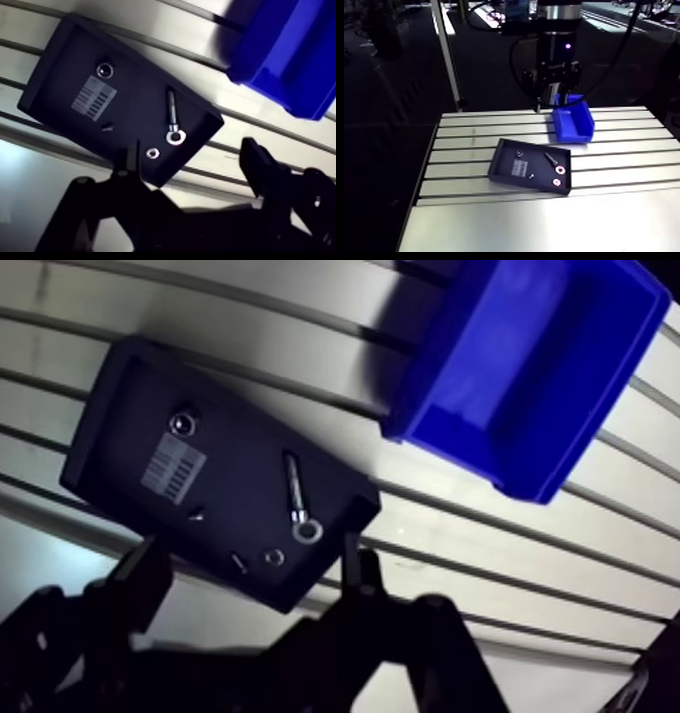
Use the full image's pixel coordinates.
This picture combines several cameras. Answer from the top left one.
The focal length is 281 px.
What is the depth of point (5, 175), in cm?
38.0
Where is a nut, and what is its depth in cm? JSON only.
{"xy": [104, 70], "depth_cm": 30.1}
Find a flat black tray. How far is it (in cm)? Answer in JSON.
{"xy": [60, 57], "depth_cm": 29.9}
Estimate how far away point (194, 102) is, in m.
0.325
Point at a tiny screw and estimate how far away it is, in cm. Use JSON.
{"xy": [107, 126], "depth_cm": 33.8}
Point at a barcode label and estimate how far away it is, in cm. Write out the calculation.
Position in the image: (91, 97)
Opposite edges: (80, 89), (107, 107)
Span in the image = √((107 − 80)² + (107 − 89)²) = 32 px
Physical span ≈ 3.8 cm
Distance = focal length × physical span ÷ span in the image = 281 × 3.8 ÷ 32 = 33.4 cm
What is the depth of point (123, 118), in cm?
33.6
